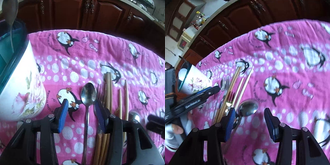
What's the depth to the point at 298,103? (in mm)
106 mm.
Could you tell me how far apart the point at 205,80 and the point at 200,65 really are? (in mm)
191 mm.
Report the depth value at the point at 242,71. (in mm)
217 mm.
